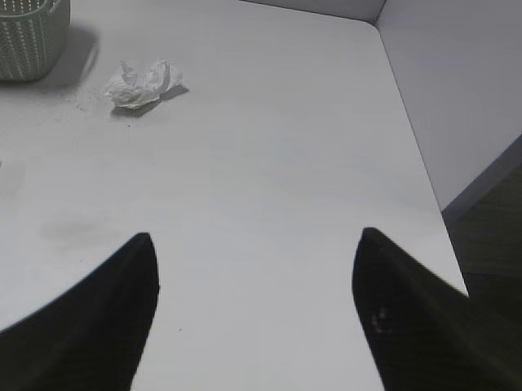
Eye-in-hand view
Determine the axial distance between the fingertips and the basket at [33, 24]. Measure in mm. Around 342 mm to go.
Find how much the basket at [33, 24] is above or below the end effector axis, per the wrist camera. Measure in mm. You need 48 mm up.
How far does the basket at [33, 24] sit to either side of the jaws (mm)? I'd say 220 mm to the left.
